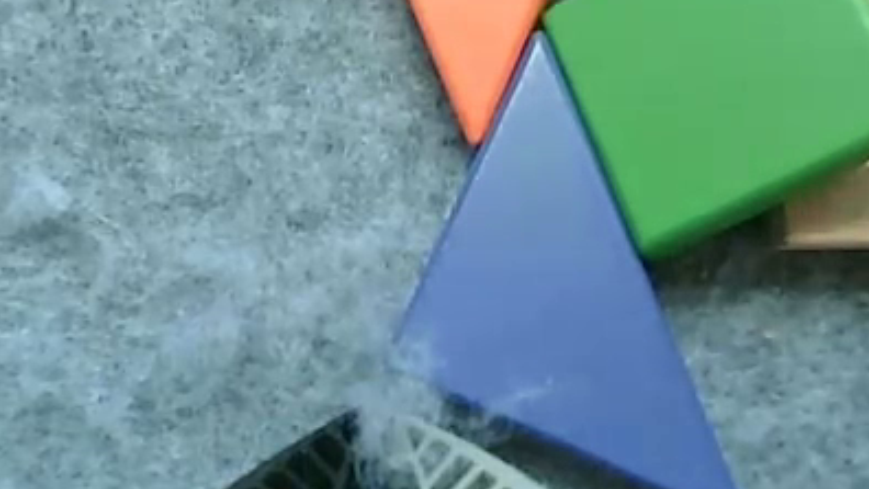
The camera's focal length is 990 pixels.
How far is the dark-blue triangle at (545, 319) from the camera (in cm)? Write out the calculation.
Real span ≈ 3.0 cm
Endpoints: (419, 373), (647, 276)
Span in the image = sqrt((647 - 419)^2 + (373 - 276)^2) = 248 px
Distance from the camera = focal length * real span / span in the image = 990 * 3.0 / 248 = 12.0 cm
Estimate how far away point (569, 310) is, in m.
0.120
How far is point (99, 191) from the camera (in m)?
0.137
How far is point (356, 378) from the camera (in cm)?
13.2
